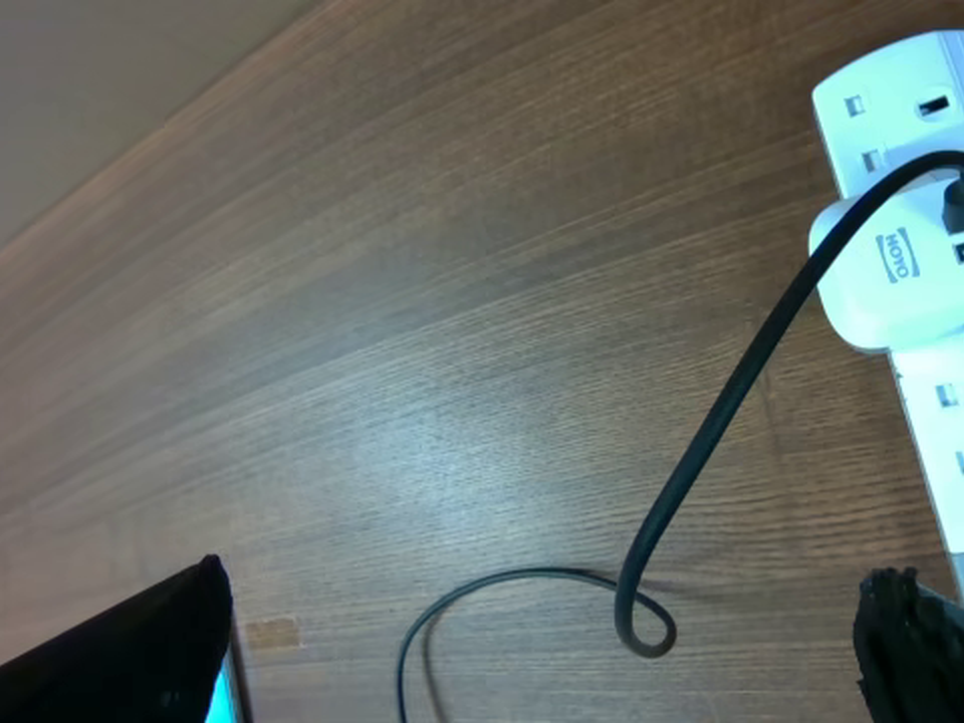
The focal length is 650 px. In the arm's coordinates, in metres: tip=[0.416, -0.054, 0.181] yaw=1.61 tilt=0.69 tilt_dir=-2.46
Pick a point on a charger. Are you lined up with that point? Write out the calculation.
Charger: at (962, 252)
Going straight down, the gripper lands at: (757, 489)
Error right in the image ~ 0.070 m
Error up in the image ~ 0.076 m
Image right, in the arm's axes = (cos(yaw), sin(yaw)) = (cos(1.61), sin(1.61)) = (-0.039, 0.999)
Image up, in the arm's axes = (-sin(yaw), cos(yaw)) = (-0.999, -0.039)
Move = error right * image right + error up * image up = 0.070 * (-0.039, 0.999) + 0.076 * (-0.999, -0.039) = (-0.079, 0.067) m
Goal = tip + move = (0.416, -0.054) + (-0.079, 0.067) = (0.337, 0.013) m
Distance to move = sqrt((-0.079)**2 + 0.067**2) = 0.104 m
Lined up (within 0.02 m)? 0.104 >= 0.02, so no
